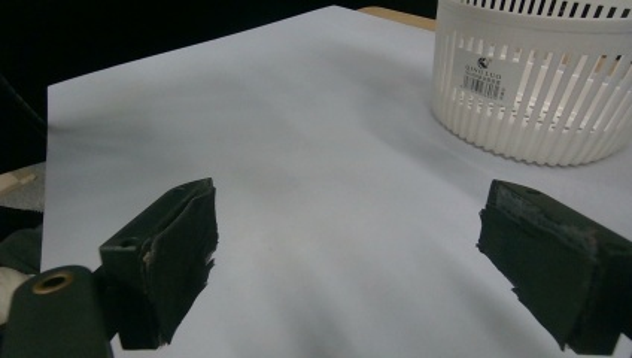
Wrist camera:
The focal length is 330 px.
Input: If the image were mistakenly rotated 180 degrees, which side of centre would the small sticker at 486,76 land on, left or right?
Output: left
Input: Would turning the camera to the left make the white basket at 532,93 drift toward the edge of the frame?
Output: yes
